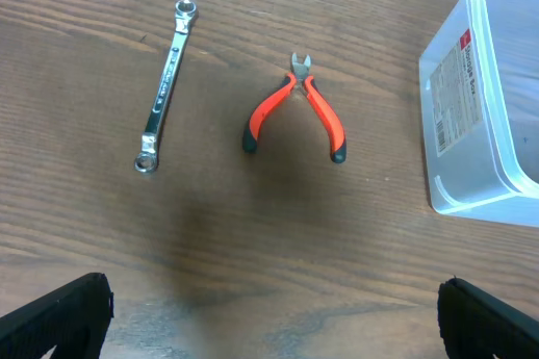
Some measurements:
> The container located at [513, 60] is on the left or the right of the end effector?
Pretty sure it's right.
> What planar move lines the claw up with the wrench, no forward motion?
Just 3.2 inches left and 2.9 inches up.
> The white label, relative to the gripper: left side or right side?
Right, no doubt.
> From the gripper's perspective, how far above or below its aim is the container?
Offset is 1.0 inches up.
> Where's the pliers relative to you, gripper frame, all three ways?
Move the gripper 0.8 inches right, 0.7 inches up and 9.5 inches forward.
